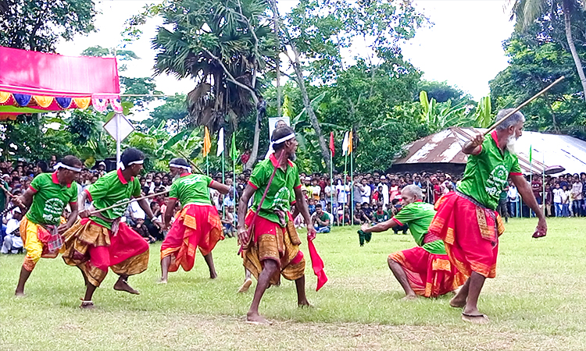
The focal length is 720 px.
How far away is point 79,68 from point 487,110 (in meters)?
20.7

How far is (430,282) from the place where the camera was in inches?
310

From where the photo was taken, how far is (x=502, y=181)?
21.6ft

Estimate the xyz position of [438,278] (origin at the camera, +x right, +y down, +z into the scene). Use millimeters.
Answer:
(1587, 1127, 7852)

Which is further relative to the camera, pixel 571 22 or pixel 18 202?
pixel 571 22

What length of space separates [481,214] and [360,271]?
4.18 meters

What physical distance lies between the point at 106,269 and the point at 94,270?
0.12m

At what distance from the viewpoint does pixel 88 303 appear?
7613mm

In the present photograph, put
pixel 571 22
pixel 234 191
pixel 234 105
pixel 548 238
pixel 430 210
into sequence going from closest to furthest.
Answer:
pixel 430 210, pixel 548 238, pixel 234 191, pixel 234 105, pixel 571 22

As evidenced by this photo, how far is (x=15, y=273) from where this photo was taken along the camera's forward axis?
436 inches

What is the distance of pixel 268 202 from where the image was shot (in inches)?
272

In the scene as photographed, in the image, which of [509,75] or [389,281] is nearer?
[389,281]

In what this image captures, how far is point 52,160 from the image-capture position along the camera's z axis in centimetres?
1980

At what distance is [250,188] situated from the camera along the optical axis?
683 centimetres

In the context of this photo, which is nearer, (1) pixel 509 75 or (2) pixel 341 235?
(2) pixel 341 235

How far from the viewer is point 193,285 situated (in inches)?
374

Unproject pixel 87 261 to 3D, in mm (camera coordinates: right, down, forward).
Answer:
(-2242, 944, 7883)

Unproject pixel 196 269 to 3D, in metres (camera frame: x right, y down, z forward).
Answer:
(-1.53, 1.50, 11.45)

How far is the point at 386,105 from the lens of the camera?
2680 centimetres

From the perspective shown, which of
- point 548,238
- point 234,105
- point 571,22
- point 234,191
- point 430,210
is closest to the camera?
point 430,210

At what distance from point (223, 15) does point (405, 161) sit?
9.98m

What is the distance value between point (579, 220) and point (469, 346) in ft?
62.9

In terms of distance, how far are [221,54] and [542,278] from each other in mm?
16459
